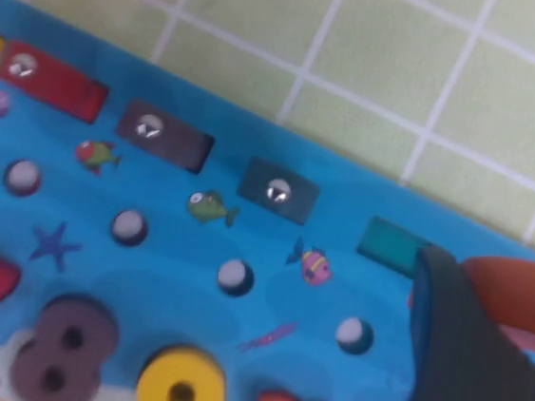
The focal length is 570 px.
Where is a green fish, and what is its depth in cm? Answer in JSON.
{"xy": [205, 205], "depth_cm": 19.5}
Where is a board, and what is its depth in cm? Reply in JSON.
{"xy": [267, 334], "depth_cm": 19.6}
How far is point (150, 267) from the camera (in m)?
0.195
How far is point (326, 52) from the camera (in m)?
0.200
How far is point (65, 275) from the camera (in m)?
0.194
